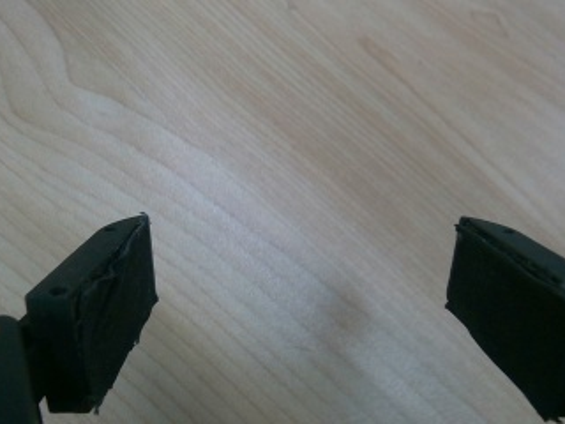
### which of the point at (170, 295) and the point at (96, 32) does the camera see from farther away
the point at (96, 32)

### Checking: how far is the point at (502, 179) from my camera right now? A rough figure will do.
168 millimeters

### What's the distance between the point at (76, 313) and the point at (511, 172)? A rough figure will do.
175 millimeters

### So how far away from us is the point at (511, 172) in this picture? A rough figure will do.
170 millimeters

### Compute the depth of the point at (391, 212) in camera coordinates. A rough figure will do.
156 millimeters

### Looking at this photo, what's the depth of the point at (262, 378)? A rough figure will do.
130 millimeters

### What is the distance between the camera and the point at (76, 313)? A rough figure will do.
62 millimeters

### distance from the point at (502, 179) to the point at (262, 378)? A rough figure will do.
129 millimeters

